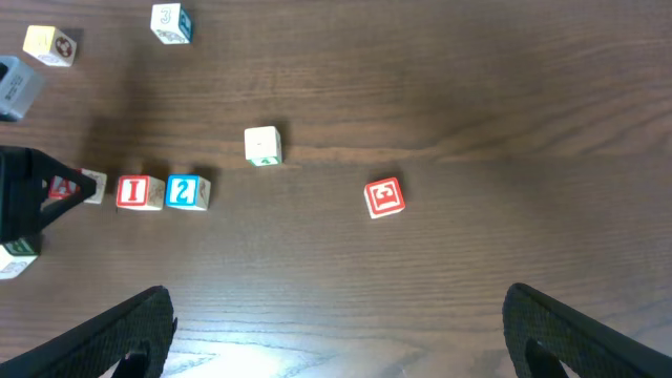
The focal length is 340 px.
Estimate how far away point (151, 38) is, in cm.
38.7
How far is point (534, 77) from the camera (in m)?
0.357
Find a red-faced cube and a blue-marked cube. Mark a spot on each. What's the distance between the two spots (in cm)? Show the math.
Red-faced cube: at (383, 197), depth ~ 31.0 cm
Blue-marked cube: at (187, 192), depth ~ 31.9 cm
Difference in the image plane ~ 18.3 cm
Depth difference = 31.9 - 31.0 = 0.9 cm
Straight-line distance = sqrt(difference in the image plane**2 + depth difference**2) = sqrt(18.3**2 + 0.9**2) = 18.3 cm
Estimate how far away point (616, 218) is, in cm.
32.6
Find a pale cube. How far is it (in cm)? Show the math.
Pixel: (263, 137)
Edge pixels: (261, 127), (264, 165)
Size in pixels = sqrt((264 - 261)**2 + (165 - 127)**2) = 38 px
True size ~ 3.7 cm
Depth = focal length * true size / size in pixels = 340 * 3.7 / 38 = 33.1 cm
